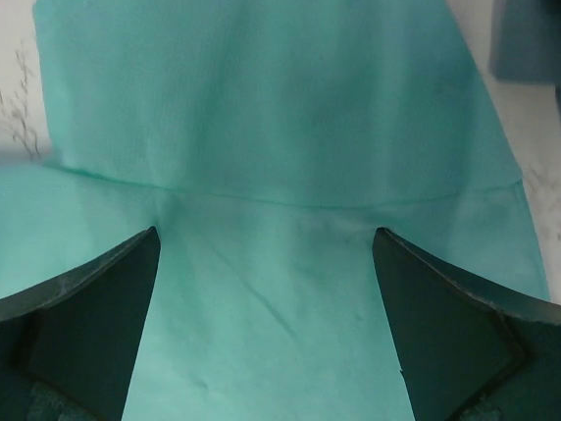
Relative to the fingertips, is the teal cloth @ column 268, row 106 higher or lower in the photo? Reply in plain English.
In the photo, the teal cloth @ column 268, row 106 appears higher than the fingertips.
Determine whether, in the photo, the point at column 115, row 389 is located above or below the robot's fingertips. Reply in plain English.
The point at column 115, row 389 appears below the robot's fingertips in the photo.
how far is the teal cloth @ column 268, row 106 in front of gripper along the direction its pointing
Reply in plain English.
Roughly 36 millimeters.
